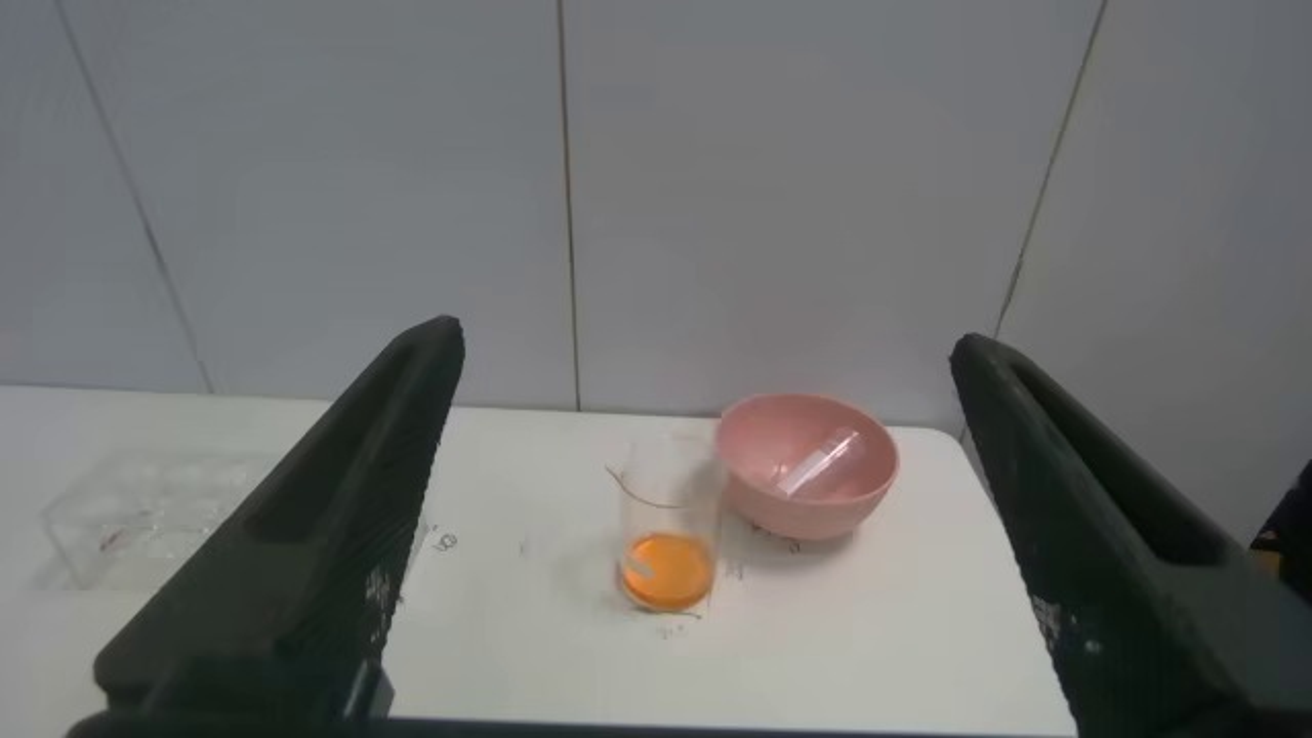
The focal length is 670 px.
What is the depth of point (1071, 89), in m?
0.511
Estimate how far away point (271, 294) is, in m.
0.643
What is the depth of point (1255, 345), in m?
0.619
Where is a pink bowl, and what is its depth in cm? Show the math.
Position in the image: (775, 427)
Edges: (726, 466), (896, 466)
Span in pixels = 896 − 726 = 170 px
Physical span ≈ 14.1 cm
Distance = focal length × physical span / span in pixels = 670 × 14.1 / 170 = 55.6 cm
